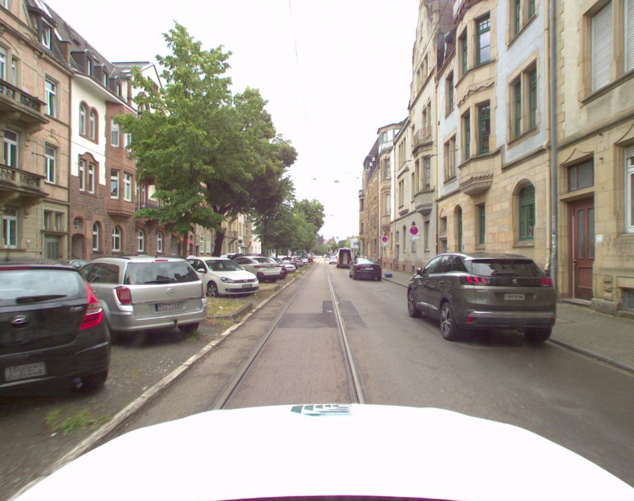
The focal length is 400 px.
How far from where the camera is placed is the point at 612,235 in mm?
9340

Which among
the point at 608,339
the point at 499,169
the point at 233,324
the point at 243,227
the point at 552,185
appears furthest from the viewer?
the point at 243,227

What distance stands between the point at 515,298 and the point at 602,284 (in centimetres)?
461

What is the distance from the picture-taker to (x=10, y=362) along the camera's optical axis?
144 inches

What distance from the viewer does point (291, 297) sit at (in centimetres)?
1455

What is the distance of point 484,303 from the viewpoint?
6.25 meters

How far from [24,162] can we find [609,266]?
81.0 feet

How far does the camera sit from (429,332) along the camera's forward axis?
7.80 m

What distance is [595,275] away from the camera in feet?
32.4

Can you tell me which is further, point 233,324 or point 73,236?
point 73,236

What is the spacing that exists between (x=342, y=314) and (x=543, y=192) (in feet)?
24.4

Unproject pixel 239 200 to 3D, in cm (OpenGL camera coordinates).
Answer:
(-412, 260, -2113)

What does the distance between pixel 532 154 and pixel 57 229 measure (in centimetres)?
2447

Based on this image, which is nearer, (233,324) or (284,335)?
(284,335)

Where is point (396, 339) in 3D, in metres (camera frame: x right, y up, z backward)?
(1.40, -1.56, -7.02)

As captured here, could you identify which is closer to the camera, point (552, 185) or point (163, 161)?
point (552, 185)

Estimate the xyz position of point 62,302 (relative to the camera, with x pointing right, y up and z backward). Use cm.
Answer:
(-262, -53, -412)

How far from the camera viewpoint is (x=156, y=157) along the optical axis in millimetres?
11077

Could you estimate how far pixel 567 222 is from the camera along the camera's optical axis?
11335 millimetres

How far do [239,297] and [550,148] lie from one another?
426 inches

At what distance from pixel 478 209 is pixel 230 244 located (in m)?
52.8

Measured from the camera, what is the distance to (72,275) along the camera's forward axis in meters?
4.44

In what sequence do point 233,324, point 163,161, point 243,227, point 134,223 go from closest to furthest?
1. point 233,324
2. point 163,161
3. point 134,223
4. point 243,227
